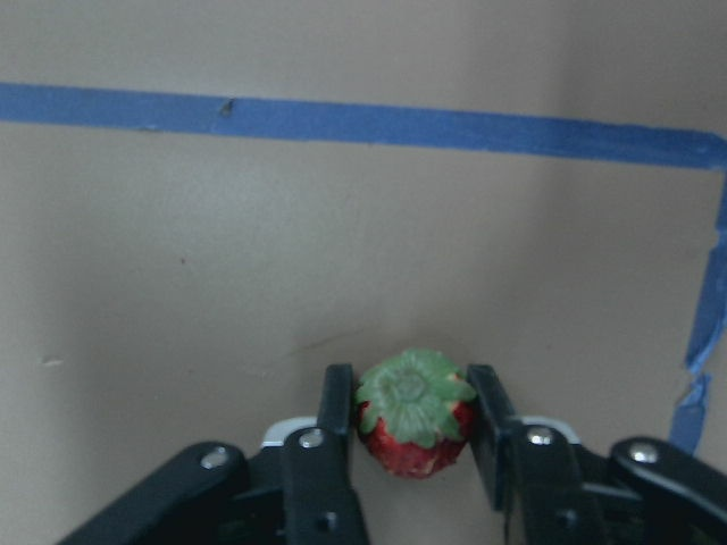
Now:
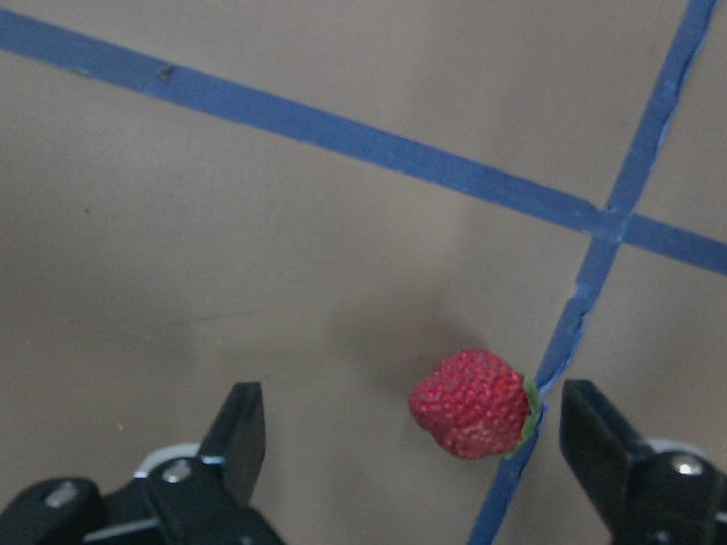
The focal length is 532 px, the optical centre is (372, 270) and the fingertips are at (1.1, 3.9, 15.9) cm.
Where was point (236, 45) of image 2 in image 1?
[288, 62]
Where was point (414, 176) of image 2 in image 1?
[500, 152]
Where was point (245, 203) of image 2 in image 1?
[330, 220]
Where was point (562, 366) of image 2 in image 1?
[719, 327]
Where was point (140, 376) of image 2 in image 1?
[264, 413]
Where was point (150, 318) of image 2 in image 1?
[262, 354]
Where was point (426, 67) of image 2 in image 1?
[487, 32]
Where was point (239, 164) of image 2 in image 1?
[315, 181]
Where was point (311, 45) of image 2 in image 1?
[363, 41]
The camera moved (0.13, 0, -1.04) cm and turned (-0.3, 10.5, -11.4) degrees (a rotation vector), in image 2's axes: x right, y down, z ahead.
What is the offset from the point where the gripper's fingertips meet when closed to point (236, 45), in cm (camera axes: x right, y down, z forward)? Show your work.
Match in image 1: (288, 62)
Lens distortion: small
Without the rotation = (288, 62) rotated by (0.3, -10.5, 11.4) degrees = (230, 27)
Shift in y = 27 − 45 = -18 px
Pixels from centre = 27 − 270 = -243 px
Depth = (focal length × move down − pixels from centre × move ahead) / shift = (532 × 0 − (-243) × (-1.04)) / (-18) = (0 − 252.72) / (-18) = -252.72 / (-18) = 14.0 cm
Right of the camera = (x − centre x) × depth / focal length = (236 − 372) × 14.0 / 532 = -3.6 cm
Down from the camera = (y − centre y) × depth / focal length = (45 − 270) × 14.0 / 532 = -5.9 cm
Offset = (right, down, depth) − fingertips = (-3.6, -5.9, 14.0) − (1.1, 3.9, 15.9) = (-4.7, -9.8, -1.9) cm
Between the fingers? no
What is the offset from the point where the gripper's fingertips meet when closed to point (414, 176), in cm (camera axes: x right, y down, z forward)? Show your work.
Match in image 1: (500, 152)
Lens distortion: small
Without the rotation = (500, 152) rotated by (0.3, -10.5, 11.4) degrees = (421, 170)
Shift in x = 421 − 414 = 7 px, too small to triangulate
Depth by eye ≈ 15.5 cm
Right of the camera = (x − centre x) × depth / focal length = (414 − 372) × 15.5 / 532 = 1.2 cm
Down from the camera = (y − centre y) × depth / focal length = (176 − 270) × 15.5 / 532 = -2.7 cm
Offset = (right, down, depth) − fingertips = (1.2, -2.7, 15.5) − (1.1, 3.9, 15.9) = (0.1, -6.6, -0.4) cm
Between the fingers? no
